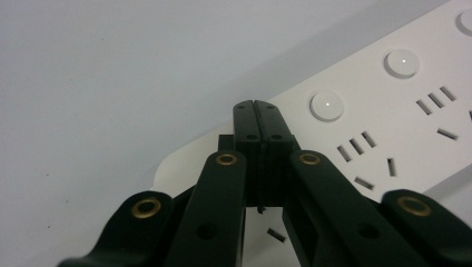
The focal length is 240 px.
[request] Give your best guess for how wide the round white button at (402,61) is. I need it in cm. Number only.
[reply] 1.4
[request] Please give distance of the round white button at (402,61) from the white power strip at (379,112). I need it in cm. Number only.
[reply] 2.9
[request] What's the distance to the white power strip at (379,112) from the camera position (cm)? Number only.
[reply] 10.9
[request] What's the camera depth reading for the round white button at (402,61) (cm)? Number only.
[reply] 11.4
